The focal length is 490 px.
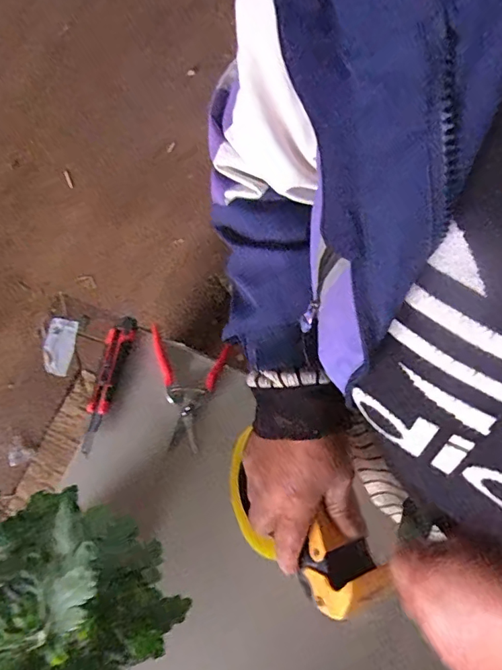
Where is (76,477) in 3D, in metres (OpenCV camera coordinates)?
(-0.233, 0.190, 0.656)

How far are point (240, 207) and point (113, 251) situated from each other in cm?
125.1

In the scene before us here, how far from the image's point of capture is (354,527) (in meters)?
0.41

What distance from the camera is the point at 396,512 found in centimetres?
48.9

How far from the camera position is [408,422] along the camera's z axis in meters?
0.26

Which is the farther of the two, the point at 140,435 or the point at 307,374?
the point at 140,435

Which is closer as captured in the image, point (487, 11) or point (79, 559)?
point (487, 11)

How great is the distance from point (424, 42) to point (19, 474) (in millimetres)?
691

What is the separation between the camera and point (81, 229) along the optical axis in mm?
1484

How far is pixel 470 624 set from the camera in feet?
0.95

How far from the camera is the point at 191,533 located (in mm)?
671

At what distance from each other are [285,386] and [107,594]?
21.4 cm

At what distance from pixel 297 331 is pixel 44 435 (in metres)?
0.47

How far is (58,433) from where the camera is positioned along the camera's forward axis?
27.00 inches

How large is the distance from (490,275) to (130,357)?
570 millimetres

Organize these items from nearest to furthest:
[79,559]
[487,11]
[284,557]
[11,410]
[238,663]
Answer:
[487,11] → [79,559] → [284,557] → [238,663] → [11,410]

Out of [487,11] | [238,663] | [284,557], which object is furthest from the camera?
[238,663]

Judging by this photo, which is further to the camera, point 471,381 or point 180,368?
point 180,368

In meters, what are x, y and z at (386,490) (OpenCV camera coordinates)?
(0.131, 0.149, 0.478)

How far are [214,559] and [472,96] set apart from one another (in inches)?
25.46

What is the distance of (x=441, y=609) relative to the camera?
0.984 feet

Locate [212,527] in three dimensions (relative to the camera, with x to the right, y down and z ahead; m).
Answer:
(-0.053, 0.264, 0.678)

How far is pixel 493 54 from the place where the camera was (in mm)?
151
